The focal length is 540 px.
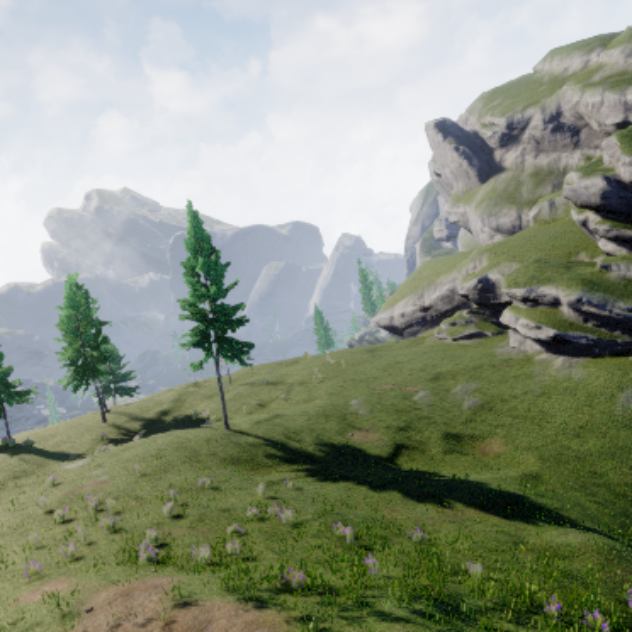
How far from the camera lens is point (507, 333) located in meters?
50.6

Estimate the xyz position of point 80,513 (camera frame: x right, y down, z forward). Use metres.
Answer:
(-11.08, 9.20, 25.31)

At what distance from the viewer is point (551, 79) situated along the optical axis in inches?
2913

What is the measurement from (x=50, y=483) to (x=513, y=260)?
4269cm

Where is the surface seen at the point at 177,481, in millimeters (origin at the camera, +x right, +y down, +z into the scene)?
(-7198, 8419, 28013)

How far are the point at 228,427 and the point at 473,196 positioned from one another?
178ft

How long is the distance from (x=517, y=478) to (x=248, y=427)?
16.7 meters

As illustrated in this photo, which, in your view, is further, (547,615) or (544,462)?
(544,462)

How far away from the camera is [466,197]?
7877 centimetres

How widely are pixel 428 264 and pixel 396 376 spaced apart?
28306 mm

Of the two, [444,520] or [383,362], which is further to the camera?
[383,362]

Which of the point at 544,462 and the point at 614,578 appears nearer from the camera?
the point at 614,578

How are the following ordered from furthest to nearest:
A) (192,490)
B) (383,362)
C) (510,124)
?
(510,124) → (383,362) → (192,490)

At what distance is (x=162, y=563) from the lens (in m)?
19.2

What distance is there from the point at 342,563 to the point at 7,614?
10.7m

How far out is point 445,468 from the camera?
31423mm

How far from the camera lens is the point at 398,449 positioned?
33584mm

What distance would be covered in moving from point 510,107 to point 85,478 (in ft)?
229

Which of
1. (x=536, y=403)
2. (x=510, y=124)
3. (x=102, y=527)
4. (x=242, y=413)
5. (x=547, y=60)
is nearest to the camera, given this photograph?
(x=102, y=527)

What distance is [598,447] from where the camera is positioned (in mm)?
31344

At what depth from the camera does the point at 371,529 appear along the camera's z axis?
21.6m

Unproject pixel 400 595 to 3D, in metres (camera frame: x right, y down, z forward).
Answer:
(2.05, 7.01, 14.48)

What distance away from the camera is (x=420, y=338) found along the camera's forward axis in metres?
55.9
